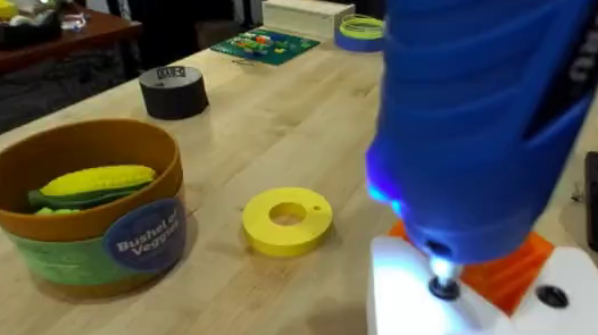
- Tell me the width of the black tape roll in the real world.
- approx. 0.085 meters
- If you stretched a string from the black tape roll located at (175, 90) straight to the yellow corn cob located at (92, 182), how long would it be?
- approx. 0.255 meters
